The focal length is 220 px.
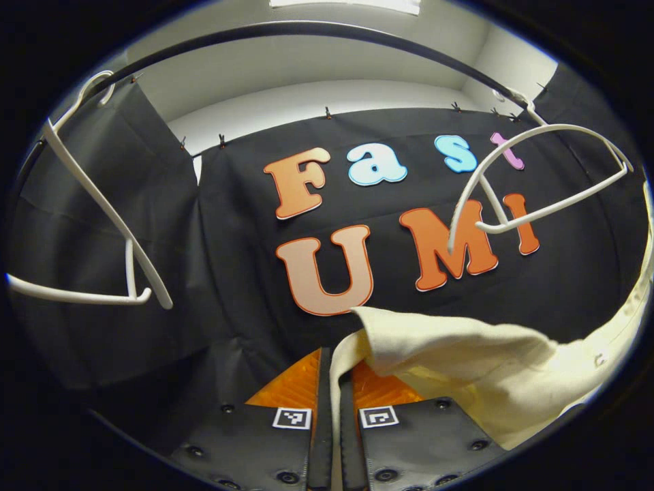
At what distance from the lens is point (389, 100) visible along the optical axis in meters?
1.040

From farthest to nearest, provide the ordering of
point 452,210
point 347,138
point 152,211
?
point 347,138 → point 452,210 → point 152,211

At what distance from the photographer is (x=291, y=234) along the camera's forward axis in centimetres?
79.8

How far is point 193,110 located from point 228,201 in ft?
3.790

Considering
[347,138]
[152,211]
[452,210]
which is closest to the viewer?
[152,211]

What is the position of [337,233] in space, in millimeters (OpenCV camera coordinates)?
(37, -48, 763)

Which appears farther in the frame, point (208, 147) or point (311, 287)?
point (208, 147)

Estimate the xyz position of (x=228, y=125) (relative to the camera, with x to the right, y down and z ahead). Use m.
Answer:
(-0.597, -0.824, 1.032)

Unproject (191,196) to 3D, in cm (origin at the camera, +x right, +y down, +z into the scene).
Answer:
(-62.5, -25.9, 84.0)

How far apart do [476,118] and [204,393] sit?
199.2cm

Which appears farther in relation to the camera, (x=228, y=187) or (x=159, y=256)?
(x=228, y=187)

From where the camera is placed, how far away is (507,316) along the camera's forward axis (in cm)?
57.8

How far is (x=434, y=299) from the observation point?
0.653 meters

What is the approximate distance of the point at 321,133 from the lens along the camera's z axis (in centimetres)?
90.3

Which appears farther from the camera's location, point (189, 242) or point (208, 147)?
point (208, 147)

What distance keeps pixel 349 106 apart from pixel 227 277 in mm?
1239

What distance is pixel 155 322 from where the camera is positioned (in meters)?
0.468

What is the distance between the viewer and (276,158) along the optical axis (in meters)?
0.894

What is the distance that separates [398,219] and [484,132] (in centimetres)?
84.6

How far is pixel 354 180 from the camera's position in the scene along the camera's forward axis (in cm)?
82.3

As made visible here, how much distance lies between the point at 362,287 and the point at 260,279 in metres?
0.400

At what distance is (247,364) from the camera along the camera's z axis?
0.698m

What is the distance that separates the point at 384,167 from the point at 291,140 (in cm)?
46.1
